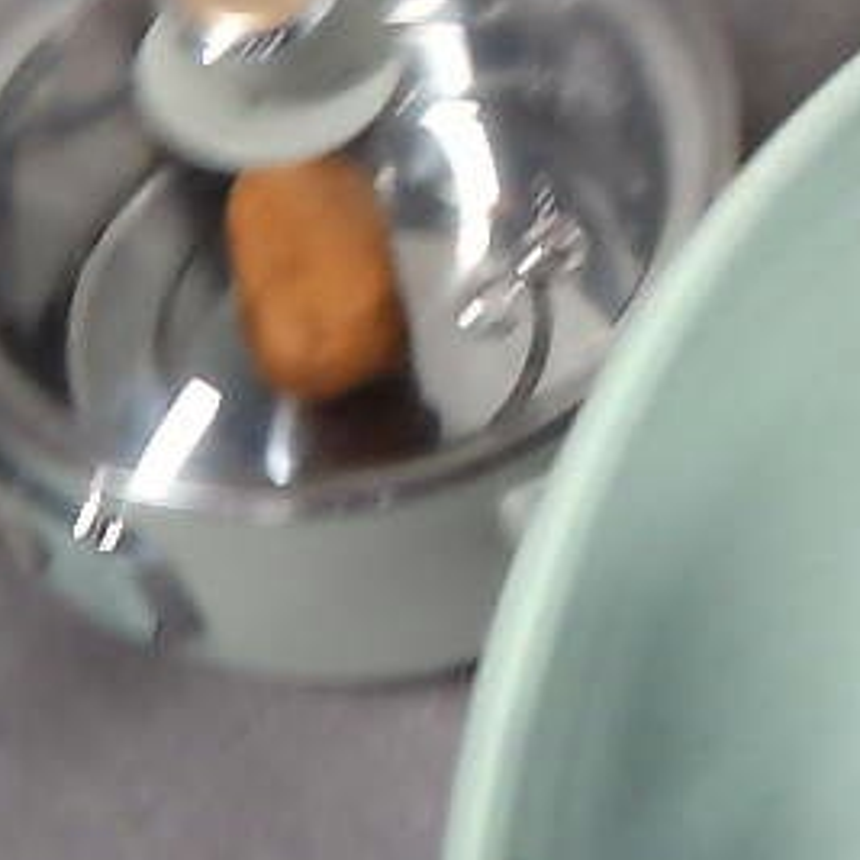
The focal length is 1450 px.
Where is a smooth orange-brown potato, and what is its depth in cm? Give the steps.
Position in the image: (314, 272)
Edge pixels: (240, 294), (392, 266)
Size in the image = sqrt((392 - 240)^2 + (294 - 266)^2) = 155 px
Actual size: about 4.7 cm
Distance from the camera = focal length * actual size / size in the image = 1450 * 4.7 / 155 = 44.0 cm
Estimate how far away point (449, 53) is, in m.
0.466
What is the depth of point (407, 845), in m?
0.459
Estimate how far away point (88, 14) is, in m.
0.451
